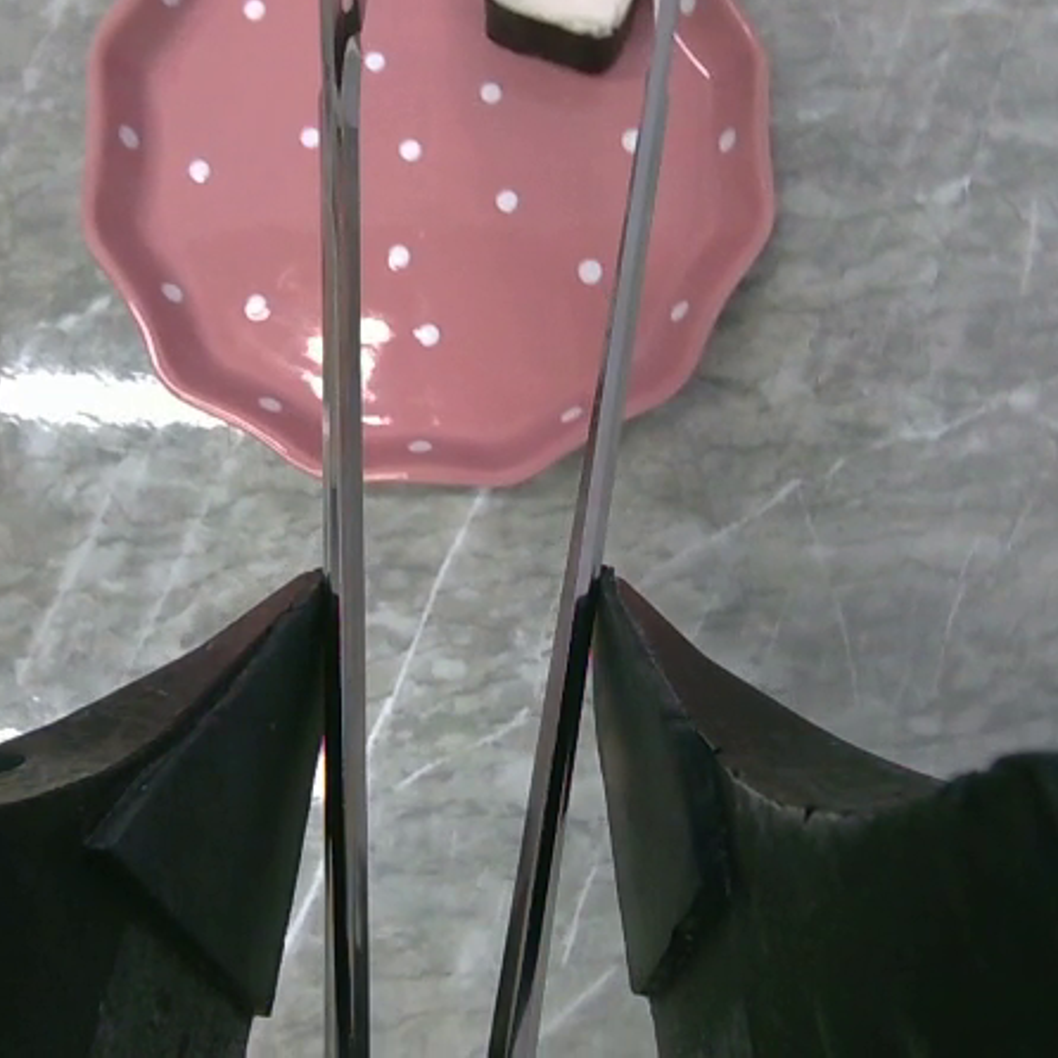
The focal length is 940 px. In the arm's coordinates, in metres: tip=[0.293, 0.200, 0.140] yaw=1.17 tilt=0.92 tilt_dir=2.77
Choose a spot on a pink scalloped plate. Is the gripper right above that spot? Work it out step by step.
Pink scalloped plate: pixel (499, 155)
Spot straight below the gripper: (500, 566)
Error right in the picture ≈ 0.000 m
Error up in the picture ≈ 0.121 m
Picture right, in the arm's axes = (cos(yaw), sin(yaw)) = (cos(1.17), sin(1.17)) = (0.390, 0.921)
Picture up, in the arm's axes = (-sin(yaw), cos(yaw)) = (-0.921, 0.390)
Move = error right × picture right + error up × picture up = 0.000 × (0.390, 0.921) + 0.121 × (-0.921, 0.390) = (-0.111, 0.047) m
New position = tip + move = (0.293, 0.200) + (-0.111, 0.047) = (0.182, 0.247) m
Length of the move = √((-0.111)² + 0.047²) = 0.121 m
Lined up (within 0.02 m)? 0.121 ≥ 0.02, so no
